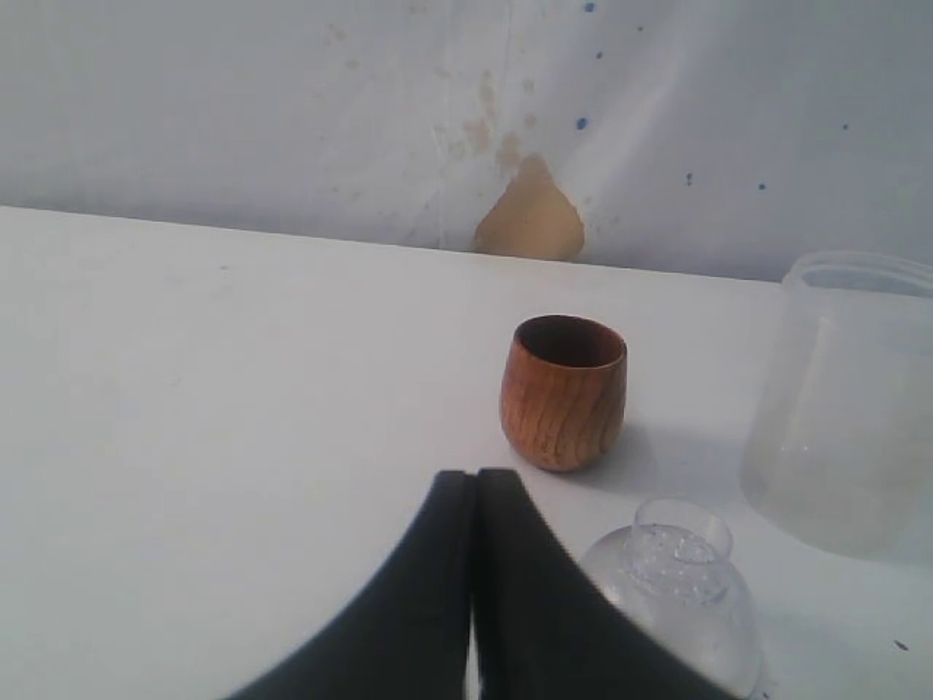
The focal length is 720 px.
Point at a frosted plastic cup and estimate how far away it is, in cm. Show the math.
Location: (849, 401)
Edge pixels: (836, 253), (836, 553)
Span in pixels = 553 − 253 = 300 px
True span ≈ 16.1 cm
Distance = focal length × true span ÷ span in pixels = 720 × 16.1 ÷ 300 = 38.6 cm
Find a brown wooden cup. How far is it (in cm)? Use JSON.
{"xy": [564, 391], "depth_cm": 39.0}
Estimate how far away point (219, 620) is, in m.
0.325
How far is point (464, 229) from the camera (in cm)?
77.1
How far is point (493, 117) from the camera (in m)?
0.717
